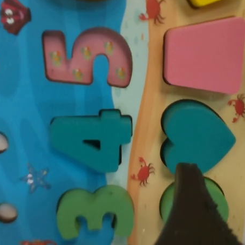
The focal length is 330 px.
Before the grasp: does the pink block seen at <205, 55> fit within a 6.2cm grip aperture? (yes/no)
Yes.
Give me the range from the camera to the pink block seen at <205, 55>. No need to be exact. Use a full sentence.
Measured from the camera, the pink block seen at <205, 55> is 15cm away.
